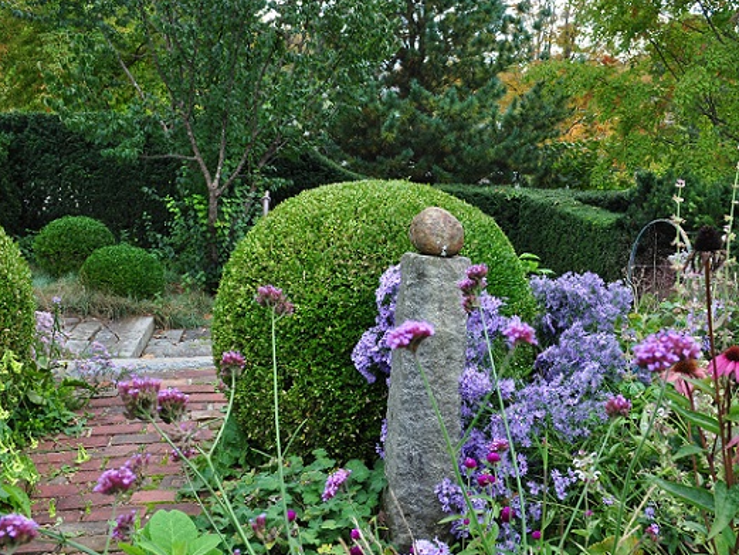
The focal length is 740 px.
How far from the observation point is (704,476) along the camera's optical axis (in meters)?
2.27

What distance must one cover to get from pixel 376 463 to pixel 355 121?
867cm

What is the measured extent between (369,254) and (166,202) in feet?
24.2

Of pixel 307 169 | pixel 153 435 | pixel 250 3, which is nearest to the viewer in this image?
pixel 153 435

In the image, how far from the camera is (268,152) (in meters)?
8.71

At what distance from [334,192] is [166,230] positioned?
23.8 feet

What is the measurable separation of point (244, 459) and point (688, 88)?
6304 mm

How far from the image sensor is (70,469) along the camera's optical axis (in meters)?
3.46

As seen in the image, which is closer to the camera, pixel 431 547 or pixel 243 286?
pixel 431 547

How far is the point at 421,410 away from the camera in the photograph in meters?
2.44

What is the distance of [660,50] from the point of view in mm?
9112

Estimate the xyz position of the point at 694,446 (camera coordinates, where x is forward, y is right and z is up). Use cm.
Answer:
(149, 65, -34)

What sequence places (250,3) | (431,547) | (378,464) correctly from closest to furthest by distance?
(431,547) < (378,464) < (250,3)

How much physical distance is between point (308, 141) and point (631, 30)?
4.02m

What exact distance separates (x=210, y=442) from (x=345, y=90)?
18.7 ft

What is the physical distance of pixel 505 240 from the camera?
3.36 metres

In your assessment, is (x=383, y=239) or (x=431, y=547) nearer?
(x=431, y=547)

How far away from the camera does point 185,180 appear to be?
349 inches

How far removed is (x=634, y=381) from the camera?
278 centimetres

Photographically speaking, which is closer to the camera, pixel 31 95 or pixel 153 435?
pixel 153 435

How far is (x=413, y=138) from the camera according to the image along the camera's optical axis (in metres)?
10.9

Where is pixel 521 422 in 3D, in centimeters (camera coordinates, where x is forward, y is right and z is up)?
(237, 49, -46)

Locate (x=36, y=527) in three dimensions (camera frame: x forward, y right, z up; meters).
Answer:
(1.13, -0.51, -0.38)
